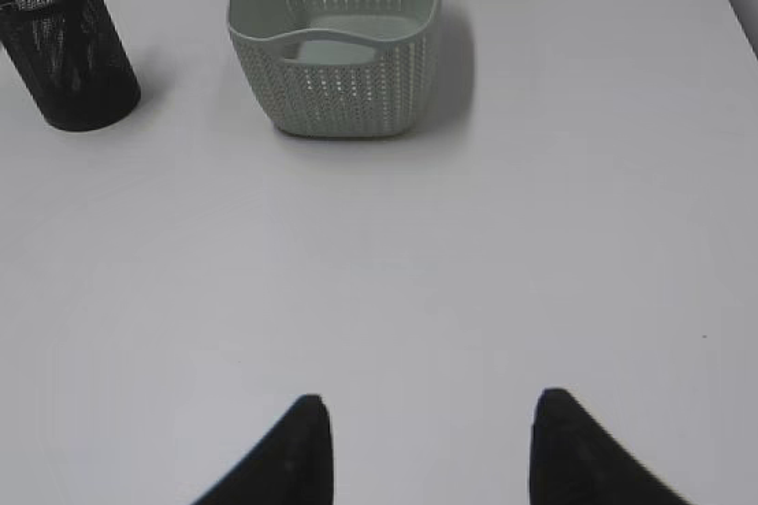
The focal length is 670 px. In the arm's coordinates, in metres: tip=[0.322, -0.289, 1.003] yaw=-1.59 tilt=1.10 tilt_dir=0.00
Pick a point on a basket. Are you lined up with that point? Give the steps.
Basket: pixel (333, 67)
Where the gripper would land if lowered vertically: below the image
Error right in the image: about -0.067 m
Error up in the image: about 0.353 m
Image right, in the arm's axes = (cos(yaw), sin(yaw)) = (cos(-1.59), sin(-1.59)) = (-0.019, -1.000)
Image up, in the arm's axes = (-sin(yaw), cos(yaw)) = (1.000, -0.019)
Move = error right * image right + error up * image up = -0.067 * (-0.019, -1.000) + 0.353 * (1.000, -0.019) = (0.354, 0.060) m
Goal = tip + move = (0.322, -0.289) + (0.354, 0.060) = (0.676, -0.229) m
Length of the move = sqrt(0.354^2 + 0.060^2) = 0.359 m
Lined up (within 0.02 m)? 0.359 >= 0.02, so no
